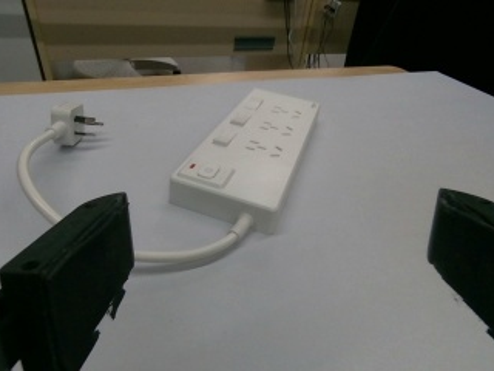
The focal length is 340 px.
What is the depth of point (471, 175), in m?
0.357
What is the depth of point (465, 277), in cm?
8.0
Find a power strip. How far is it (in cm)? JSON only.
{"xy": [230, 181], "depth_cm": 26.0}
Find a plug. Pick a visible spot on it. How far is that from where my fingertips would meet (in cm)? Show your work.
Where the fingertips would meet: at (274, 207), depth ≈ 11.4 cm
Plug: at (68, 121), depth ≈ 29.6 cm
Ahead = object depth - fingertip depth = 29.6 - 11.4 = 18.2 cm
Right of the fingertips ≈ -16.7 cm
Down from the fingertips ≈ -6.4 cm
Distance = sqrt(ahead^2 + right^2 + down^2) = sqrt(18.2^2 + (-16.7)^2 + (-6.4)^2) = 25.5 cm
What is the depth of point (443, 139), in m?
0.421
